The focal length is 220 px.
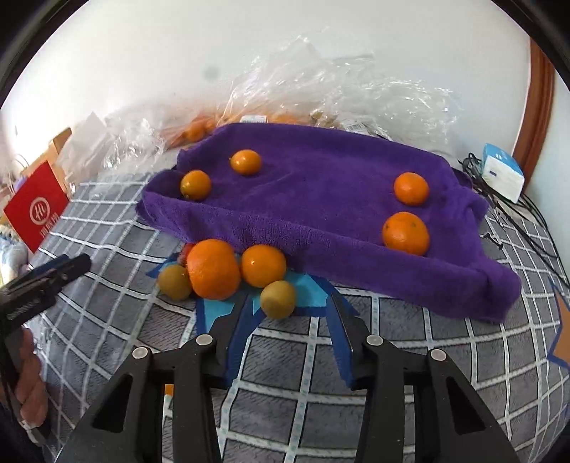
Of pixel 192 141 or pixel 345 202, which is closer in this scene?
pixel 345 202

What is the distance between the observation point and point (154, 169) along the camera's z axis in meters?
0.283

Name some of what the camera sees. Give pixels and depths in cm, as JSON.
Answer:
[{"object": "towel", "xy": [320, 199], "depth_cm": 21.7}]

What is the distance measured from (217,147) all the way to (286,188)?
133 millimetres

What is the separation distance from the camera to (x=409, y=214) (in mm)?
158

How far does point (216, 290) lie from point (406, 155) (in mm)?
278

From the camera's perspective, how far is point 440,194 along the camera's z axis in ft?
0.703

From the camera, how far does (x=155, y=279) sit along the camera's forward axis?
162 millimetres

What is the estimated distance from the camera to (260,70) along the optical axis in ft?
1.008

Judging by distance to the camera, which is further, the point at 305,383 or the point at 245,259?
the point at 245,259

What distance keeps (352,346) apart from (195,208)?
15.3 centimetres

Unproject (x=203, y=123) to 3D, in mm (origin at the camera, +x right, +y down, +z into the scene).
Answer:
(-170, -238, 367)

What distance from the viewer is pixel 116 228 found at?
205 millimetres

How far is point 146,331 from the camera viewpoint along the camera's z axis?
0.130 metres

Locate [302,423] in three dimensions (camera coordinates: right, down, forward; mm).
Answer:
(8, 103, 93)

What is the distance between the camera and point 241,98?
1.118 feet

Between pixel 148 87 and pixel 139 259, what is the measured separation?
0.511 metres

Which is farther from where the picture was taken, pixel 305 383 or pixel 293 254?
pixel 293 254
